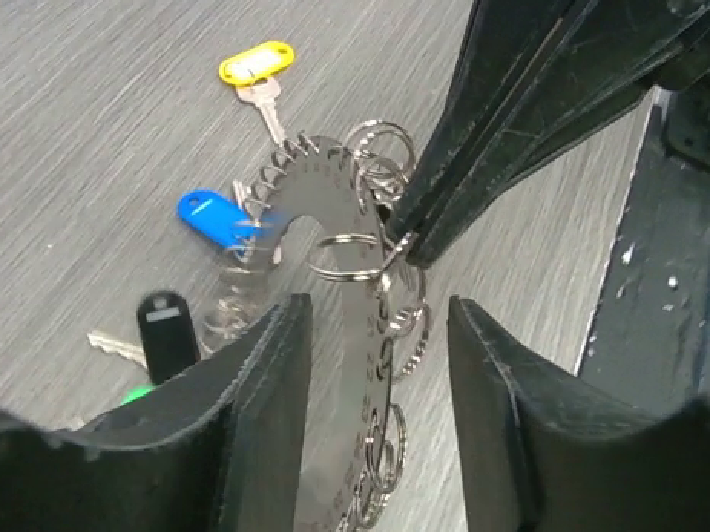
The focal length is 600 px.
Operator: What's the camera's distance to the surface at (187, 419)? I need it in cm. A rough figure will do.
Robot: It's 8 centimetres away.
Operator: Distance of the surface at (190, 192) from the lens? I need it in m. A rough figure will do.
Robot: About 0.31 metres from the camera.
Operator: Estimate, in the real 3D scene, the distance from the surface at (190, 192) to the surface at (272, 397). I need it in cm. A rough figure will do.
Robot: That's roughly 23 centimetres.
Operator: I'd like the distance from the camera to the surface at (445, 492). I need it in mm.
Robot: 259 millimetres.
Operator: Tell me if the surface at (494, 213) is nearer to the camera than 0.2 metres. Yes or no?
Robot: No
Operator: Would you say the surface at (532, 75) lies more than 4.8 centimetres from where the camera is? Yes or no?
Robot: Yes
